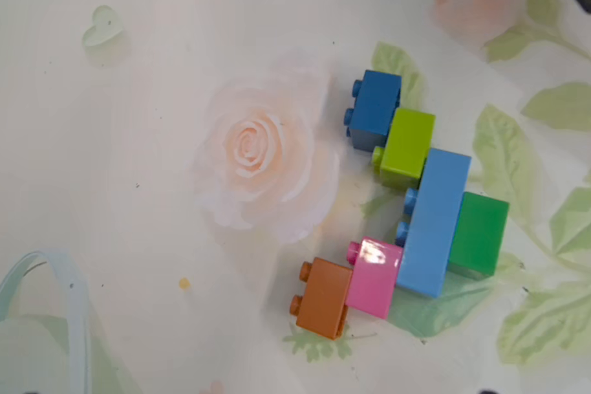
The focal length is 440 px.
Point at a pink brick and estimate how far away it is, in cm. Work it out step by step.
Position in the image: (374, 257)
Opposite edges: (361, 310), (378, 241)
Size in pixels = √((378 − 361)² + (310 − 241)²) = 71 px
Actual size ≈ 3.2 cm
Depth = focal length × actual size ÷ size in pixels = 440 × 3.2 ÷ 71 = 19.8 cm
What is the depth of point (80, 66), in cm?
33.2
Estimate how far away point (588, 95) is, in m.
0.228
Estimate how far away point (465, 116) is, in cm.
24.2
